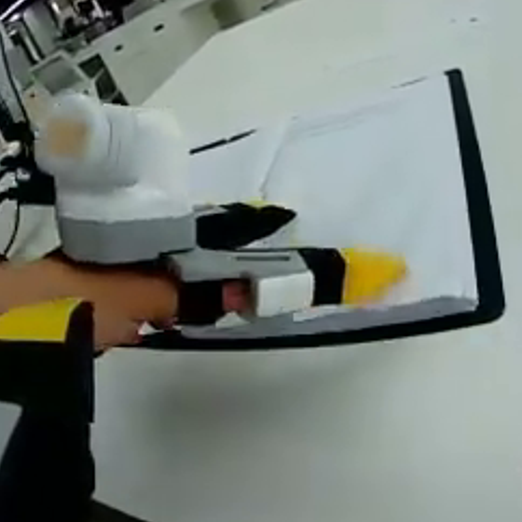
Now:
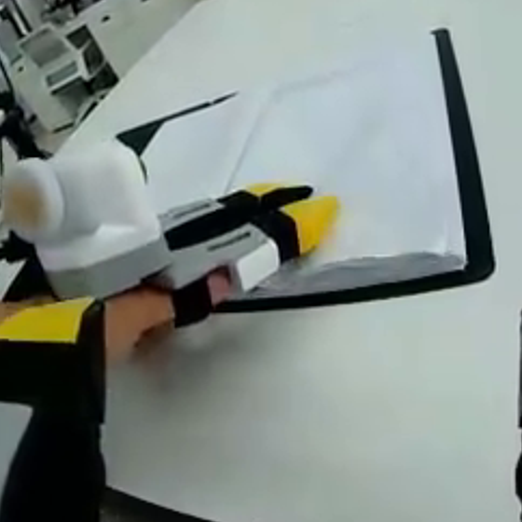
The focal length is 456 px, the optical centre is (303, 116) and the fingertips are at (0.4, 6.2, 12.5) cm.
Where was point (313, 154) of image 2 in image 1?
[331, 196]
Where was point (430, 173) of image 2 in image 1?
[443, 215]
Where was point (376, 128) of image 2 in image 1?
[391, 170]
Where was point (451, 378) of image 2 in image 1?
[466, 416]
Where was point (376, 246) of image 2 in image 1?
[392, 291]
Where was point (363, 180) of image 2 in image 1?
[378, 223]
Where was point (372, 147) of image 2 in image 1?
[387, 190]
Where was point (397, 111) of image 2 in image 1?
[411, 153]
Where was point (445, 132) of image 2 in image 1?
[458, 173]
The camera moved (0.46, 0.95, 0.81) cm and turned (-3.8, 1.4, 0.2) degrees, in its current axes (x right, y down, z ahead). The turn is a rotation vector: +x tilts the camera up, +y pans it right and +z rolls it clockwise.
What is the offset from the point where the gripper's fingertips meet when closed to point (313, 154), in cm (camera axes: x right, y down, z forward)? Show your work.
In image 1: (331, 196)
Lens distortion: too large to triangulate
Estimated depth ≈ 36.3 cm
Right of the camera = (x − centre x) × depth ÷ focal length = (313 − 303) × 36.3 ÷ 456 = 0.8 cm
Down from the camera = (y − centre y) × depth ÷ focal length = (154 − 116) × 36.3 ÷ 456 = 3.0 cm
From the fingertips = (right, down, depth) − fingertips = (0.8, 3.0, 36.3) − (0.4, 6.2, 12.5) = (0.4, -3.2, 23.8) cm
Between the fingers? no
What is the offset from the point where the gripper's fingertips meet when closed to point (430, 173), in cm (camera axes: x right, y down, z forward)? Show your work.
In image 1: (443, 215)
Lens distortion: too large to triangulate
Estimated depth ≈ 28.6 cm
Right of the camera ≈ 8.2 cm
Down from the camera ≈ 3.7 cm
From the fingertips = (right, down, depth) − fingertips = (8.2, 3.7, 28.6) − (0.4, 6.2, 12.5) = (7.8, -2.5, 16.1) cm
Between the fingers? no
